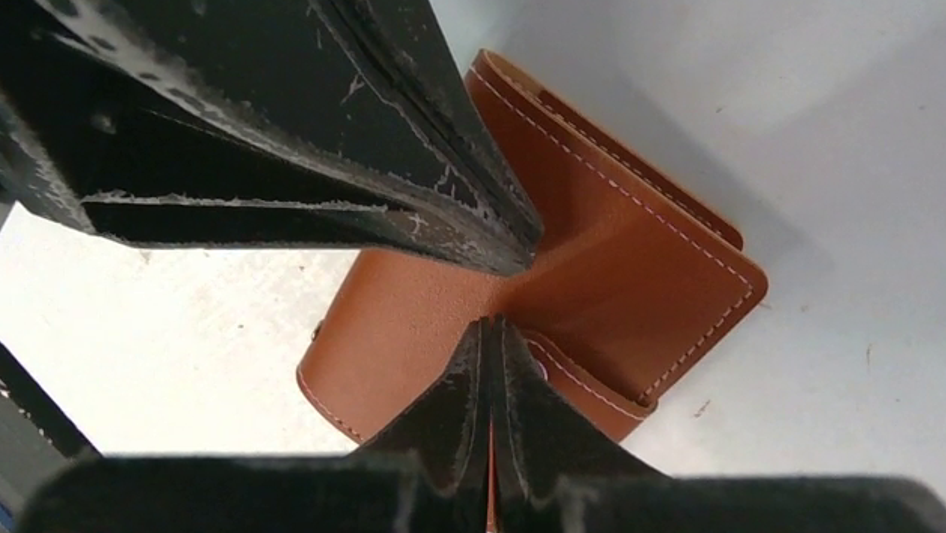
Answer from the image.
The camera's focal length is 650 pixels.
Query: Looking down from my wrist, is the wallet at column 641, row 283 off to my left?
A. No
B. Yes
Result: A
